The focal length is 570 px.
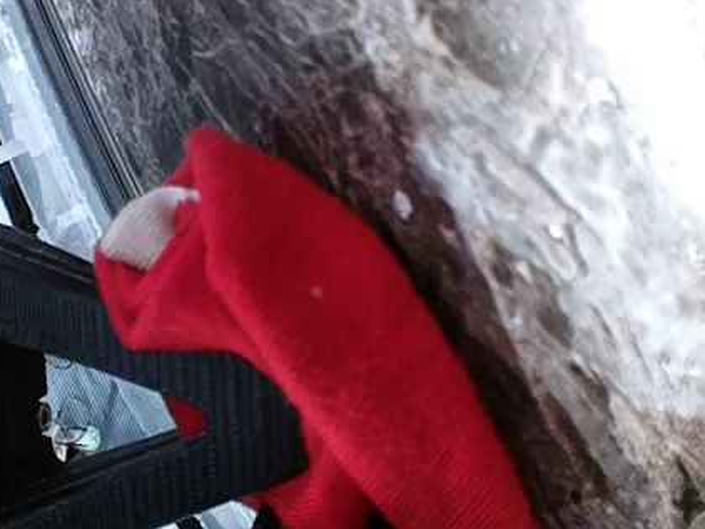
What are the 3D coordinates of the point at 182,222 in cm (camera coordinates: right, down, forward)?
(-2.1, -0.5, 6.9)

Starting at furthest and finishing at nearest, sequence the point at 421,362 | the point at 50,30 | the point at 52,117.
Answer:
the point at 52,117, the point at 50,30, the point at 421,362

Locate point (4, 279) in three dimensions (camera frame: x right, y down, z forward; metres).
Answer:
(-0.046, 0.001, 0.066)

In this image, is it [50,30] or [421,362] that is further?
[50,30]

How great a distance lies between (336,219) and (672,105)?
0.125ft

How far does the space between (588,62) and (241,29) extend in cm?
4.9

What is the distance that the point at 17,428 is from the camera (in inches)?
3.59

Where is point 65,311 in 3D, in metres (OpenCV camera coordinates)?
(-0.038, 0.006, 0.069)

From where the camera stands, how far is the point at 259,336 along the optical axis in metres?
0.059

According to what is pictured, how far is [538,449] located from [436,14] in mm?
47

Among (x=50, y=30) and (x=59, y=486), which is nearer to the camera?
(x=59, y=486)

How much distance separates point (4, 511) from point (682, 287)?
0.089 metres

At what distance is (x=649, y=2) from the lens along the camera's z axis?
1.22 inches

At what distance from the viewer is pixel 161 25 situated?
3.59 inches

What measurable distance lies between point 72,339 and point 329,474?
38 millimetres

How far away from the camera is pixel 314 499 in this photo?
64 millimetres

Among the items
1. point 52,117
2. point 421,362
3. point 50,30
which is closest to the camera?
point 421,362

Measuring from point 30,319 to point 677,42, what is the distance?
76 mm

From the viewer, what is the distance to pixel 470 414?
0.192ft

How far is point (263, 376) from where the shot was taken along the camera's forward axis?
73mm

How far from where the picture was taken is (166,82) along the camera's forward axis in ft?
0.329

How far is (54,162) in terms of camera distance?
0.230m
